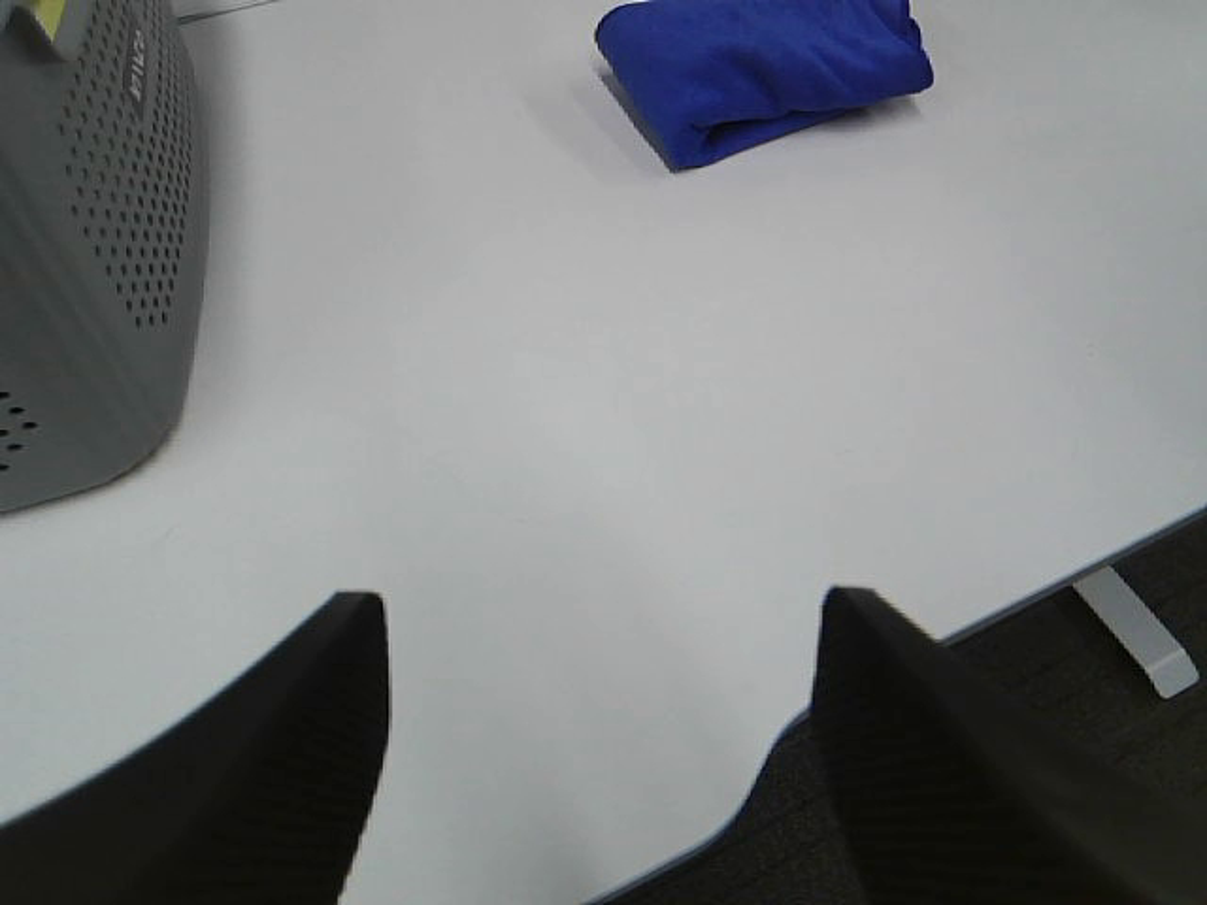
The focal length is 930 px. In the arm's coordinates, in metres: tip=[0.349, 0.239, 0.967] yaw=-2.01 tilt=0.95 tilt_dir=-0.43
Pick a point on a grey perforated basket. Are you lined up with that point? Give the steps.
Grey perforated basket: pixel (102, 149)
Spot straight below the gripper: (596, 896)
Gap right in the image ≈ -0.195 m
Gap up in the image ≈ 0.251 m
Image right, in the arm's axes = (cos(yaw), sin(yaw)) = (cos(-2.01), sin(-2.01)) = (-0.425, -0.905)
Image up, in the arm's axes = (-sin(yaw), cos(yaw)) = (0.905, -0.425)
Move = gap right × image right + gap up × image up = -0.195 × (-0.425, -0.905) + 0.251 × (0.905, -0.425) = (0.310, 0.070) m
Goal = tip + move = (0.349, 0.239) + (0.310, 0.070) = (0.659, 0.309) m
Length of the move = √(0.310² + 0.070²) = 0.318 m
Lined up (within 0.02 m)? 0.318 ≥ 0.02, so no
